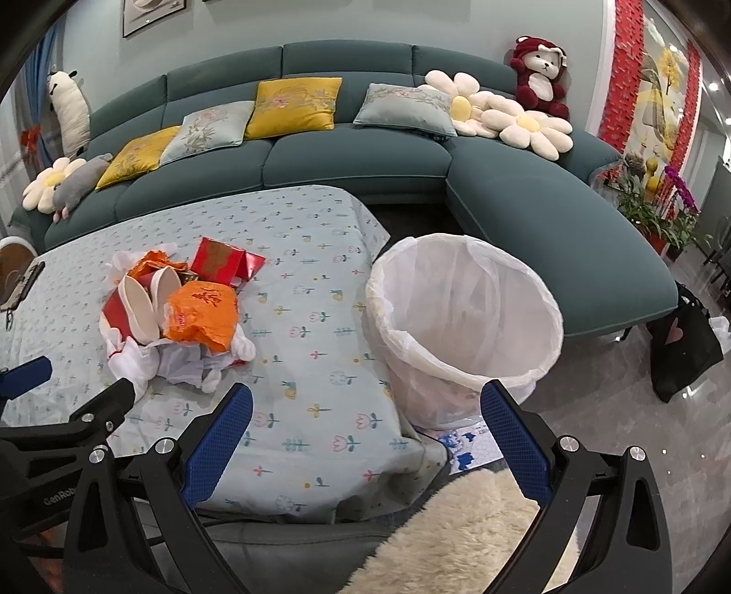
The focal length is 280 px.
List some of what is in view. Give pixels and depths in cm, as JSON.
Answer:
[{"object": "sofa", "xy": [319, 151], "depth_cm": 89.6}, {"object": "bin liner", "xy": [465, 315], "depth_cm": 46.9}]

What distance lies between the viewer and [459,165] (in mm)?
899

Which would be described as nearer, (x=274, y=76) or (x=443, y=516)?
(x=443, y=516)

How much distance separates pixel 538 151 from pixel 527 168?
38.3 centimetres

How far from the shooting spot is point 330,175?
0.91 meters

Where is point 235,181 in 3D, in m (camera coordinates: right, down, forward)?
(-0.473, -0.448, 0.862)

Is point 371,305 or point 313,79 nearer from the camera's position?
point 371,305

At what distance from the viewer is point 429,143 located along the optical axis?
0.96 m

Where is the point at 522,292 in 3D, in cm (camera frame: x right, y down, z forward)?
(22.5, -2.2, 36.6)

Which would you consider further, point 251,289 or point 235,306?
point 251,289

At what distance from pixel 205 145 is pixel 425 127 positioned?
92.0 centimetres

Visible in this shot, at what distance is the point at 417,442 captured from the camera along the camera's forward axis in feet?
0.84

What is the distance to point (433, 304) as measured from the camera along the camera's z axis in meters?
0.48

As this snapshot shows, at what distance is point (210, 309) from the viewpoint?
0.789 feet

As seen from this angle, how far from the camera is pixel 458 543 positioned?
109mm

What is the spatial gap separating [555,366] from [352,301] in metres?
0.81

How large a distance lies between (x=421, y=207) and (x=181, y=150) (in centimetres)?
118.5

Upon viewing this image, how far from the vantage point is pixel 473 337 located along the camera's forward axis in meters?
0.47
